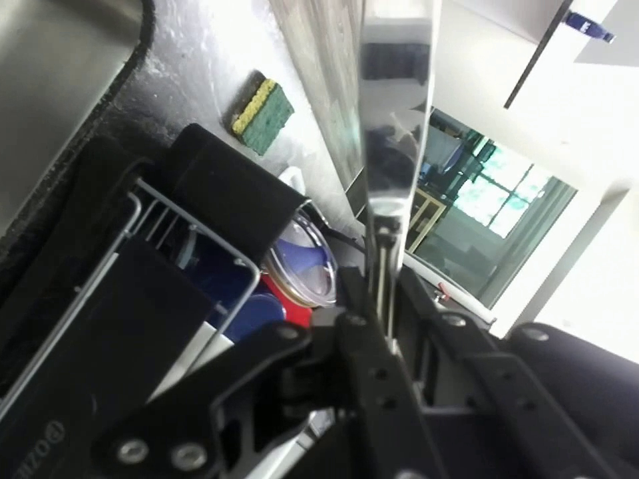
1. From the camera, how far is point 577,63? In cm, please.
Roughly 337.3 cm.
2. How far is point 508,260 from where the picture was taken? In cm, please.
Roughly 580.4 cm.
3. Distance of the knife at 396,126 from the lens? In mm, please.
Roughly 145 mm.
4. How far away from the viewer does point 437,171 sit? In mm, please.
Roughly 6165 mm.
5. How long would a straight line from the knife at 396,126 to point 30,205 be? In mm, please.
Roughly 318 mm.
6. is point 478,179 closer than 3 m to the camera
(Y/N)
N.
